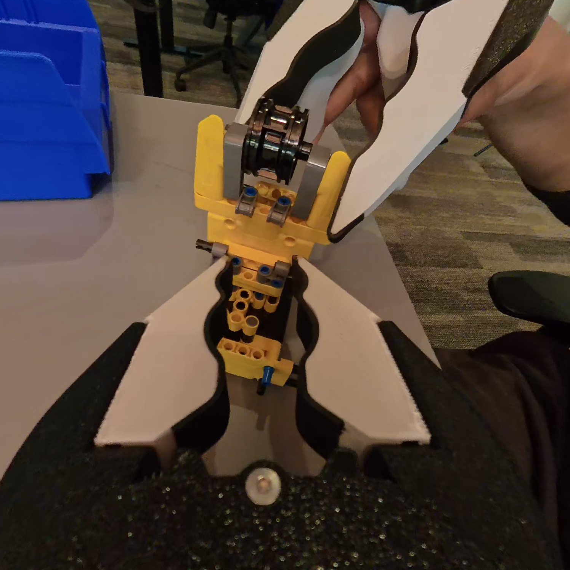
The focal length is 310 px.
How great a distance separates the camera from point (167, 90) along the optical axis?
182.4 cm

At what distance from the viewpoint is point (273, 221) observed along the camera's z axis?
0.13 m

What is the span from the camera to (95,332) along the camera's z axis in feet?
0.59

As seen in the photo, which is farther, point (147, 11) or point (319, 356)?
point (147, 11)

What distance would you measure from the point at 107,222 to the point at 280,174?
17.2 cm

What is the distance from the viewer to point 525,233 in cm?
180.2

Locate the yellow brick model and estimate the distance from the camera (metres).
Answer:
[256, 225], 0.138 metres

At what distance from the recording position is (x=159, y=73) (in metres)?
1.33

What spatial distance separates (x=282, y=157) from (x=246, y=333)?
0.274ft

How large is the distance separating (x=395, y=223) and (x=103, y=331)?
5.153 ft

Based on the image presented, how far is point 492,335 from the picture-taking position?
127.8 cm

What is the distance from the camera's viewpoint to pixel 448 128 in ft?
0.39

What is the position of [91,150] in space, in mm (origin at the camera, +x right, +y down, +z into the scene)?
(-134, -92, 205)

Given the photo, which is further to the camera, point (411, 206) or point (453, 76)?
point (411, 206)

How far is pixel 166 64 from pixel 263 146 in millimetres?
2465

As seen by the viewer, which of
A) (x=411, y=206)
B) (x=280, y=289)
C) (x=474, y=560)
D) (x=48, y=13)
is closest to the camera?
(x=474, y=560)

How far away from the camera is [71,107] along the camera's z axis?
17.7 centimetres

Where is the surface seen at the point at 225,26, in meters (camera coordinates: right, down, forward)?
(-0.519, -2.205, 2.640)

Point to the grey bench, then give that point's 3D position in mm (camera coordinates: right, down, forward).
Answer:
(17, 321), at (-158, 22, 170)
